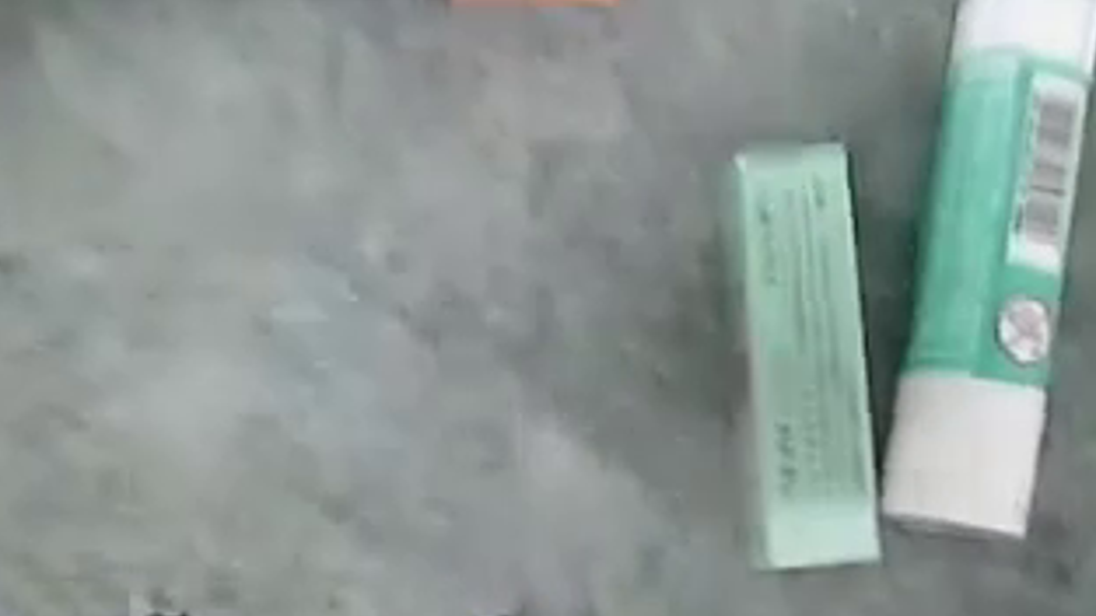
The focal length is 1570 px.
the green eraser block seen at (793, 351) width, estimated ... 1.8 centimetres.
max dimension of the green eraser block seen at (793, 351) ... 6.3 centimetres.
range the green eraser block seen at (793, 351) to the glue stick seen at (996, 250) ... 3.2 centimetres.
